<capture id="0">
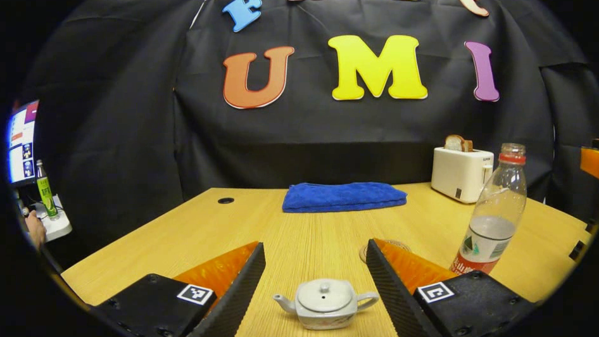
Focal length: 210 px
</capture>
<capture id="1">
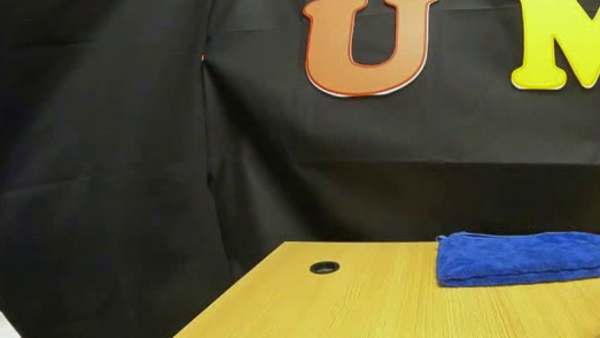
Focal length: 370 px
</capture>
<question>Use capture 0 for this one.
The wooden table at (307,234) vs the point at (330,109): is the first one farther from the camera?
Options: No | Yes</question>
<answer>No</answer>
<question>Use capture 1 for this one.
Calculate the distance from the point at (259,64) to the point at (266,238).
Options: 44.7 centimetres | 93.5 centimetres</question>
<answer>44.7 centimetres</answer>
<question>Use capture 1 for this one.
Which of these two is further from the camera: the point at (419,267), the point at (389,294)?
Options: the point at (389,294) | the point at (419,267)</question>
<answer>the point at (419,267)</answer>
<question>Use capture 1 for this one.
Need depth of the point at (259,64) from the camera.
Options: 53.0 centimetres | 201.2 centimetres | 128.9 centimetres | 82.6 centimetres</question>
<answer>82.6 centimetres</answer>
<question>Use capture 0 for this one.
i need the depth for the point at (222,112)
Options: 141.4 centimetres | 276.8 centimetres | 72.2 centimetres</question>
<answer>72.2 centimetres</answer>
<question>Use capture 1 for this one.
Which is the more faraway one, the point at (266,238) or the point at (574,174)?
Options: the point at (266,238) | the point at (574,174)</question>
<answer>the point at (266,238)</answer>
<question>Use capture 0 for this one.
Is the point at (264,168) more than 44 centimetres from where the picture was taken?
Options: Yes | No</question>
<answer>Yes</answer>
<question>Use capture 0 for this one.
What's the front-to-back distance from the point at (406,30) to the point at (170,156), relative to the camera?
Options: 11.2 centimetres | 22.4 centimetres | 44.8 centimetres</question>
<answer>22.4 centimetres</answer>
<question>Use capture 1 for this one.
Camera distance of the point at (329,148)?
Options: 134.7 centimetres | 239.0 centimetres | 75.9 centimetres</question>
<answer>75.9 centimetres</answer>
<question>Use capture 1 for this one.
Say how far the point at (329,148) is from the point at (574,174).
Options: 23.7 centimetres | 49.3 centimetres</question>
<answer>49.3 centimetres</answer>
